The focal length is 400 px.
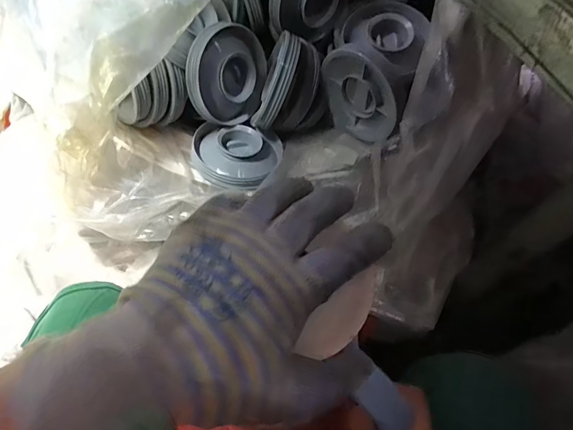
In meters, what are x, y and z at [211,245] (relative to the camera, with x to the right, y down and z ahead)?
(-0.037, 0.015, 0.197)

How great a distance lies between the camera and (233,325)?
17.5 centimetres

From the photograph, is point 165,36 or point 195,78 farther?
point 195,78

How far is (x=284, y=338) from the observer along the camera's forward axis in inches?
7.16

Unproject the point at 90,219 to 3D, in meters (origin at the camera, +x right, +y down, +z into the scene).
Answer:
(-0.241, 0.006, 0.489)

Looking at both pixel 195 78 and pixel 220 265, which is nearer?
pixel 220 265

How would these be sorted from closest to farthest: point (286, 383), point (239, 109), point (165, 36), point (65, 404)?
point (65, 404) → point (286, 383) → point (165, 36) → point (239, 109)

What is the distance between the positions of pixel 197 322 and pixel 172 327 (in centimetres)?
1.1

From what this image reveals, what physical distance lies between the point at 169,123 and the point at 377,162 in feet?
1.054

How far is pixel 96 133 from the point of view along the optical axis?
0.464 metres

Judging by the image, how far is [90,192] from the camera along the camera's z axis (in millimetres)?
520

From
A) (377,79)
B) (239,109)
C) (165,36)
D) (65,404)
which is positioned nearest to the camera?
(65,404)

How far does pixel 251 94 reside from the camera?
60.4cm

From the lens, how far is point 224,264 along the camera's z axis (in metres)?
0.190

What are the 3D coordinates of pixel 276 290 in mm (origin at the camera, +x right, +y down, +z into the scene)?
(-5, 35, 184)

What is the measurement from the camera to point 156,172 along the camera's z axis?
0.543 metres

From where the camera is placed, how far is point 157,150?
0.583m

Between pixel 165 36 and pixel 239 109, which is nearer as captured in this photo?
pixel 165 36

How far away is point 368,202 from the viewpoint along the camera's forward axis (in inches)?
19.71

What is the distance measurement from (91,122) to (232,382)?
39.0 centimetres

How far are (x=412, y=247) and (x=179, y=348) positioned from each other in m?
0.385

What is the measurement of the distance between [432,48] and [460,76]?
6.0 centimetres

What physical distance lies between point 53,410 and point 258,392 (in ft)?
0.263
